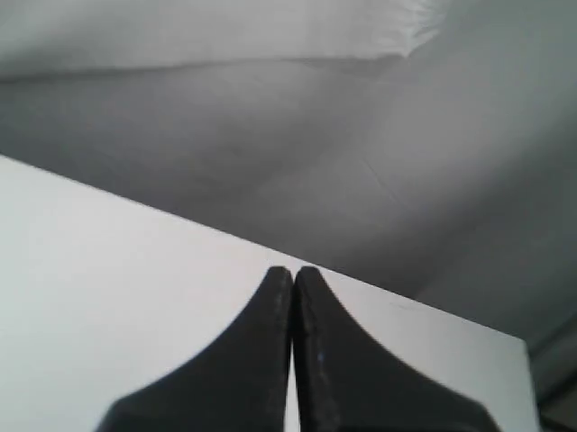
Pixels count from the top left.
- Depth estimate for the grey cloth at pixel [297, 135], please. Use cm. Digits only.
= 69.0
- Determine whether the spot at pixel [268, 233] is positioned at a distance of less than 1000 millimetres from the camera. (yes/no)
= Yes.
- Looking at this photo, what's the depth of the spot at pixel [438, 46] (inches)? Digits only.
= 22.2
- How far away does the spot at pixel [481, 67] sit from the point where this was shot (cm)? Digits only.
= 57.3
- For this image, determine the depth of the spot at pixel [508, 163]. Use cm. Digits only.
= 65.3
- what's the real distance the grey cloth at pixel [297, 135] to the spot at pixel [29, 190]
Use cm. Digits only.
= 37.0
